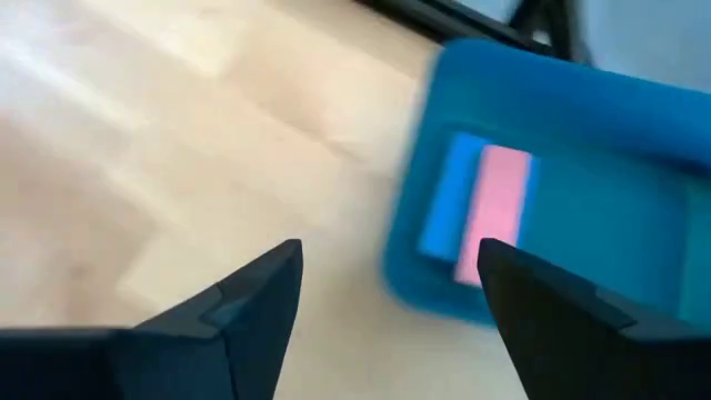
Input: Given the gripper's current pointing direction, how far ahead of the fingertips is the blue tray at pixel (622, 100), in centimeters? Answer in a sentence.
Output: Moving straight along its axis, the tool tip reaches the level of the blue tray at pixel (622, 100) after 8.9 centimeters.
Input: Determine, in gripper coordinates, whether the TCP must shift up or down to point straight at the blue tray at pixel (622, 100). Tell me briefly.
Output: Move up.
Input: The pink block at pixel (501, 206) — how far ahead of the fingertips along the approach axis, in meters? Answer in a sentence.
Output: Ignoring sideways offset, the pink block at pixel (501, 206) is ahead of the fingertips along the approach axis by 0.079 meters.
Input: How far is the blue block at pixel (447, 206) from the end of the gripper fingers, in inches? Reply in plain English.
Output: Straight-line range from the fingertips to the blue block at pixel (447, 206): 3.9 inches.
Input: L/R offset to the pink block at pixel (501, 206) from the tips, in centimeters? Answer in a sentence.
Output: The arm's lateral step to align the jaws with the pink block at pixel (501, 206) is 6.4 centimeters to the right.
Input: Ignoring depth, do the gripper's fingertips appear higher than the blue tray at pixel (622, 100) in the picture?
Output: No.
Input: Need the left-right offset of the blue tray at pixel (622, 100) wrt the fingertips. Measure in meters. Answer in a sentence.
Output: For the fingers to line up with the blue tray at pixel (622, 100), the hand should shift 0.122 meters to the right.
